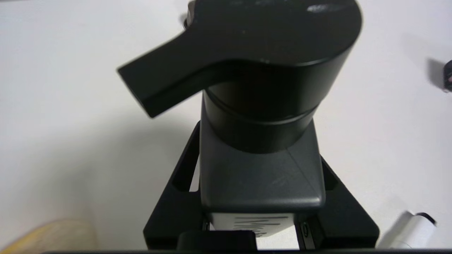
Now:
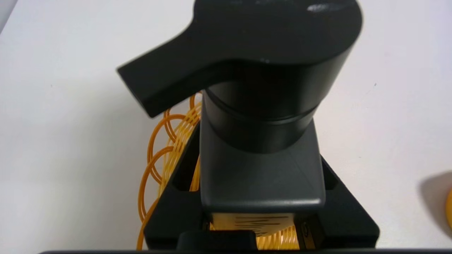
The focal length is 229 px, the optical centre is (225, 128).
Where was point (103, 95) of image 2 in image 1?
out of view
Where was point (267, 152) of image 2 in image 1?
on the gripper
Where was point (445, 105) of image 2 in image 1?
[69, 143]
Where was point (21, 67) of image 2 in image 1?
out of view
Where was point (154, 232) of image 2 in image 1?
on the gripper
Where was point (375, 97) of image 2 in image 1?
out of view
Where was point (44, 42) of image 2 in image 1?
out of view
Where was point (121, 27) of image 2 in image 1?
out of view
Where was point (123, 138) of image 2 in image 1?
out of view
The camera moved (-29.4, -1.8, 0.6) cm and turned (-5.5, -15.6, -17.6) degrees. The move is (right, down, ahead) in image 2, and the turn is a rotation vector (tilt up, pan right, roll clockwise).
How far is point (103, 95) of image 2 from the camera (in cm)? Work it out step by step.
Match in image 1: out of view, so can't triangulate
Estimated depth ≈ 23.8 cm
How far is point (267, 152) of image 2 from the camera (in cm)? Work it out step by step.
Match in image 1: it moves with the camera, so can't triangulate
Estimated depth ≈ 7.4 cm
